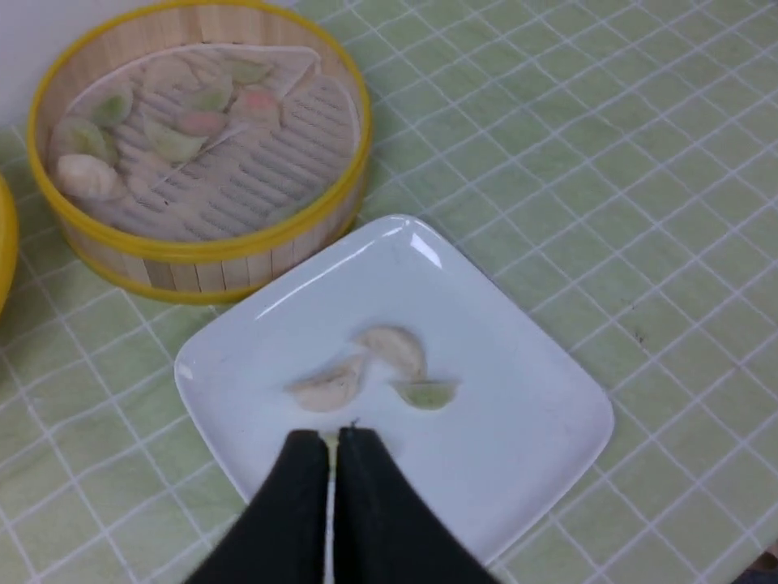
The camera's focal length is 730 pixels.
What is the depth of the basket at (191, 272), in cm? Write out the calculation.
True size ≈ 25.7 cm
Opposite edges: (58, 219), (356, 67)
Size in pixels = √((356 − 58)² + (219 − 67)²) = 335 px
Distance from the camera = focal length × true size / size in pixels = 730 × 25.7 / 335 = 56.0 cm
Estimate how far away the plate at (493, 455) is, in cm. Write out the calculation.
True size ≈ 23.9 cm
Opposite edges: (266, 286), (517, 538)
Size in pixels = √((517 − 266)² + (538 − 286)²) = 356 px
Distance from the camera = focal length × true size / size in pixels = 730 × 23.9 / 356 = 49.0 cm
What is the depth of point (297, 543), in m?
0.081
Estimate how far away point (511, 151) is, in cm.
63.3
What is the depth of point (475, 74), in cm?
67.9
